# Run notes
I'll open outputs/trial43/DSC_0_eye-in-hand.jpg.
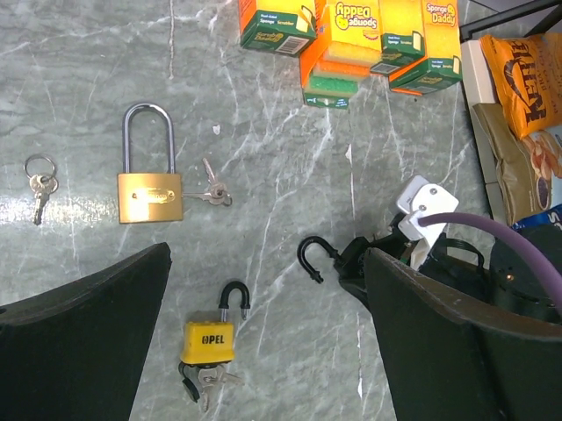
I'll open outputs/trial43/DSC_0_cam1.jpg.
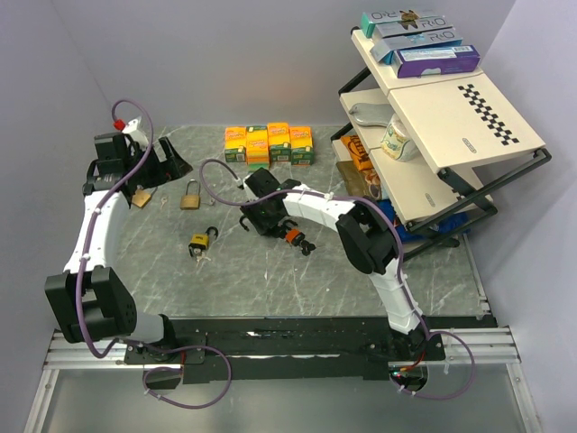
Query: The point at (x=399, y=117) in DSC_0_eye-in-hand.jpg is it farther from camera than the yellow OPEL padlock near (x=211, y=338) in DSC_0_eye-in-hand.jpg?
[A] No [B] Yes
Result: [B]
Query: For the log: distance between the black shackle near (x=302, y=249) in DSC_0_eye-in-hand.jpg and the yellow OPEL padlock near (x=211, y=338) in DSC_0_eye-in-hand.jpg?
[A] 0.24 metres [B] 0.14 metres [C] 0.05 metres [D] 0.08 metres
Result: [B]
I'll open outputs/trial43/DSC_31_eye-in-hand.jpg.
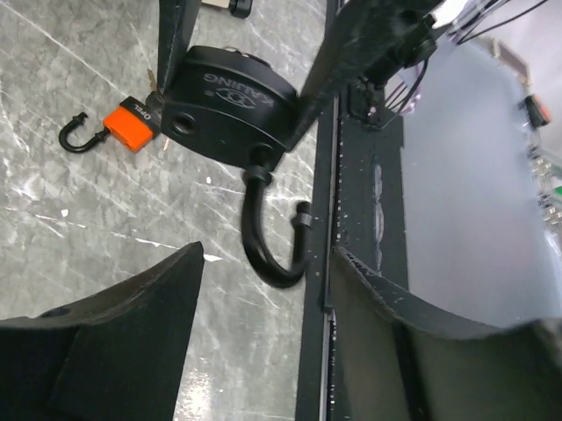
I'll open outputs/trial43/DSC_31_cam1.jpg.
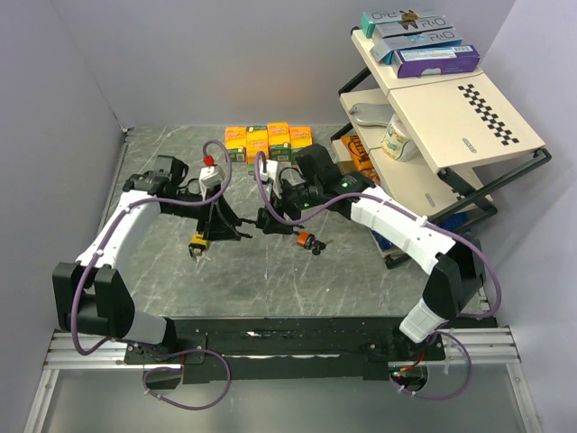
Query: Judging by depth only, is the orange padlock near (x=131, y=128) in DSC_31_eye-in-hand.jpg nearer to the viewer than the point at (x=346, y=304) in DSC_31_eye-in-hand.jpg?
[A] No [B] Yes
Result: [A]
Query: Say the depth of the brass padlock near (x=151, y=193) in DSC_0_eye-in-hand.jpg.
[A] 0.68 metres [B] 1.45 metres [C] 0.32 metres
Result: [C]
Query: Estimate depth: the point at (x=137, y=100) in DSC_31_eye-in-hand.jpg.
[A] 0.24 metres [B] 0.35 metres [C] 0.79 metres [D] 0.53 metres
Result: [B]
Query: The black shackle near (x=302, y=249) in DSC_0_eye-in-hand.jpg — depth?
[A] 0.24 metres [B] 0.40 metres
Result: [B]
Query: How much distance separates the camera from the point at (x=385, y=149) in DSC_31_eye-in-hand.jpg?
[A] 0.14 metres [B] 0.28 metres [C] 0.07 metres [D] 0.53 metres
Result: [D]
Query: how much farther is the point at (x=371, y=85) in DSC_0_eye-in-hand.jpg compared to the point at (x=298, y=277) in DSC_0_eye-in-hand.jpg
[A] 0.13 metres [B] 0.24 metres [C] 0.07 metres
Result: [C]
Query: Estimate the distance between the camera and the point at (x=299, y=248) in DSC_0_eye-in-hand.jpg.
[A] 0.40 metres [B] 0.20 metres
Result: [A]
